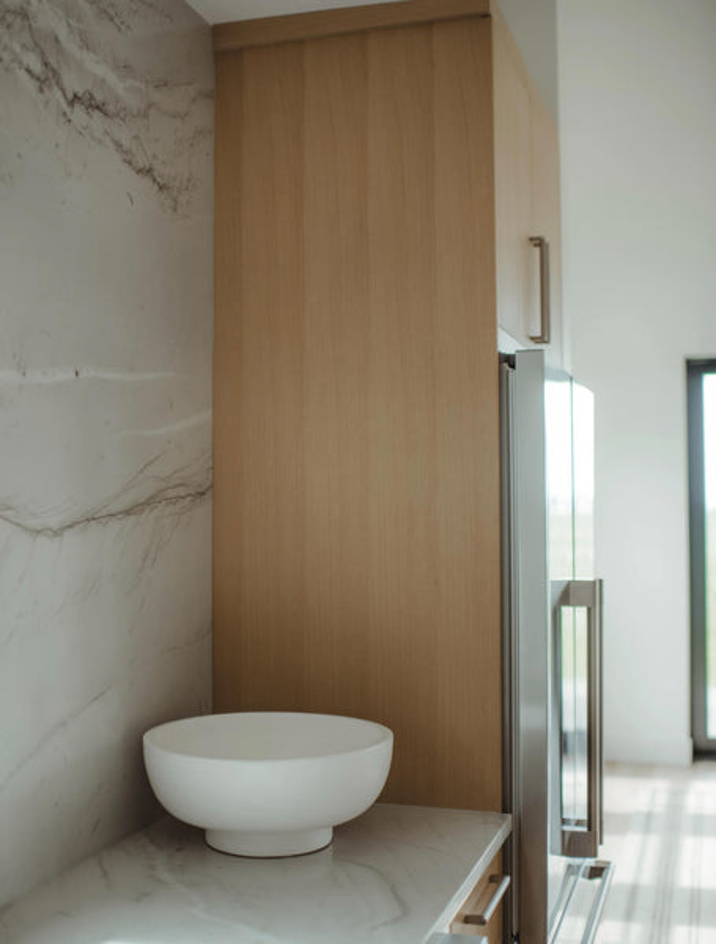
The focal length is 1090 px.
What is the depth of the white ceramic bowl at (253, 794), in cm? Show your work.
Opposite edges: (144, 766), (391, 766)
Actual size: about 36.0 cm
Size in pixels = 391 - 144 = 247 px
Distance = focal length * actual size / size in pixels = 1090 * 36.0 / 247 = 158.9 cm
